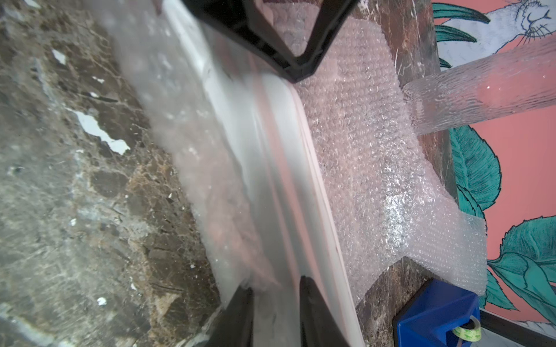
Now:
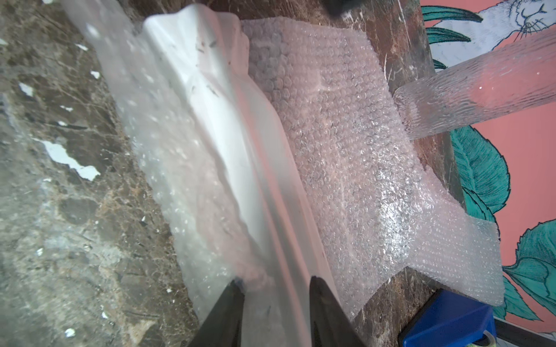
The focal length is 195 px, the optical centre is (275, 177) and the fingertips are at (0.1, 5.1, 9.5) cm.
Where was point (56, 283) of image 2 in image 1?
[88, 253]
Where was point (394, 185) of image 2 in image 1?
[399, 178]
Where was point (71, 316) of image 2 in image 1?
[102, 286]
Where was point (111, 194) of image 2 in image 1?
[140, 169]
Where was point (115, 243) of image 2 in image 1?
[143, 218]
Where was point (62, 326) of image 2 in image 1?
[95, 294]
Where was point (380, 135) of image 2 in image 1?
[388, 129]
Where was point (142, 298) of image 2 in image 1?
[167, 272]
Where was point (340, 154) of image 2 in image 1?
[352, 145]
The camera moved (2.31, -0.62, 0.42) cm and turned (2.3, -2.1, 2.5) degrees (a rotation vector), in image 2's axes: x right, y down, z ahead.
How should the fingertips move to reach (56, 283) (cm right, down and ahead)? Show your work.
In image 1: (88, 253)
Lens distortion: small
With the camera's turn undone = (88, 253) rotated by (-2.3, 2.1, -2.5) degrees = (102, 267)
Parallax in x = 102 − 56 = 46 px
Pixels from centre = 102 − 275 = -173 px
Depth = (focal length × move right − pixels from centre × move ahead) ÷ parallax = (195 × 2.31 − (-173) × 0.42) ÷ 46 = (450.45 − (-72.66)) ÷ 46 = 523.11 ÷ 46 = 11.4 cm
Right of the camera ≈ -12.9 cm
Down from the camera ≈ 5.8 cm
From the fingertips = (right, down, depth) − fingertips = (-12.9, 5.8, 11.4) − (0.1, 5.1, 9.5) = (-13.0, 0.7, 1.9) cm
If I closed now, would that point be between the fingertips? no
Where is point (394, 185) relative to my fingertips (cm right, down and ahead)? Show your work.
In image 1: (399, 178)
Lens distortion: small
With the camera's turn undone = (399, 178) rotated by (-2.3, 2.1, -2.5) degrees = (409, 180)
Parallax in x = 409 − 394 = 15 px
Pixels from centre = 409 − 275 = 134 px
Depth = (focal length × move right − pixels from centre × move ahead) ÷ parallax = (195 × 2.31 − 134 × 0.42) ÷ 15 = (450.45 − 56.28) ÷ 15 = 394.17 ÷ 15 = 26.3 cm
Right of the camera = (x − centre x) × depth ÷ focal length = (394 − 275) × 26.3 ÷ 195 = 16.0 cm
Down from the camera = (y − centre y) × depth ÷ focal length = (185 − 177) × 26.3 ÷ 195 = 1.1 cm
From the fingertips = (right, down, depth) − fingertips = (16.0, 1.1, 26.3) − (0.1, 5.1, 9.5) = (15.9, -4.0, 16.8) cm
If I closed now, would that point be between the fingertips? no
